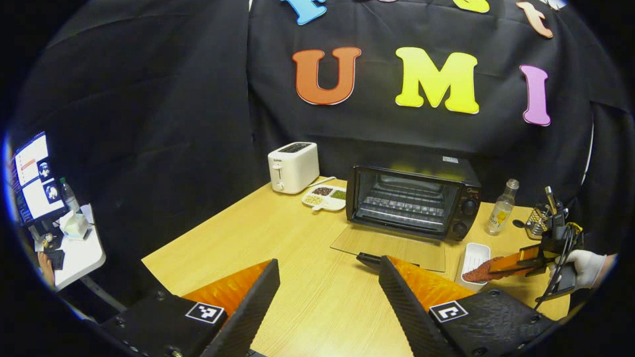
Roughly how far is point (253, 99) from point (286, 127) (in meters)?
0.224

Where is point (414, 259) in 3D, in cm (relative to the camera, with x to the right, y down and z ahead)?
(21.8, 21.4, 41.7)

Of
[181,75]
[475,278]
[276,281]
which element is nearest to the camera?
[276,281]

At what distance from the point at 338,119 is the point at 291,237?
554mm

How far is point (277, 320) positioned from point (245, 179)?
2.489 feet

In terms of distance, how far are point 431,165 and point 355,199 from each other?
22.4 cm

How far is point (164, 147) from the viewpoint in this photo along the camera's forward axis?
60.8 centimetres

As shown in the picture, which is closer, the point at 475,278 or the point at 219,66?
the point at 475,278

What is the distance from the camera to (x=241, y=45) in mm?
709

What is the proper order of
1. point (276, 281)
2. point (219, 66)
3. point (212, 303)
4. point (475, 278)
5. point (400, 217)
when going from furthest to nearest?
point (219, 66) → point (400, 217) → point (475, 278) → point (276, 281) → point (212, 303)

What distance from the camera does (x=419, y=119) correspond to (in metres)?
0.707

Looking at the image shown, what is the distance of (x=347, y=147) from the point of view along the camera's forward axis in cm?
84.3

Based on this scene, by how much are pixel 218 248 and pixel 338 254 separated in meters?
0.299

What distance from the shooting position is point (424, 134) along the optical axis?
71.9cm

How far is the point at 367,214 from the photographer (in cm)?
54.4

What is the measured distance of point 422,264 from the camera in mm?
397

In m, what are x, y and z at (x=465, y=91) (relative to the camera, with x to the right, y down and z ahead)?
(0.546, -0.367, 0.584)

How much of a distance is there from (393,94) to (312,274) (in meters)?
0.733

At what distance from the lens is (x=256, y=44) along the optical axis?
740mm

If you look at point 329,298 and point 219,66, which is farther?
point 219,66

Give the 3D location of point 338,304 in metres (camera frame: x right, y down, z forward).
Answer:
(0.034, 0.264, 0.327)

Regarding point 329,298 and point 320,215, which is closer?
point 329,298

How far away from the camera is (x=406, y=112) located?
2.353ft
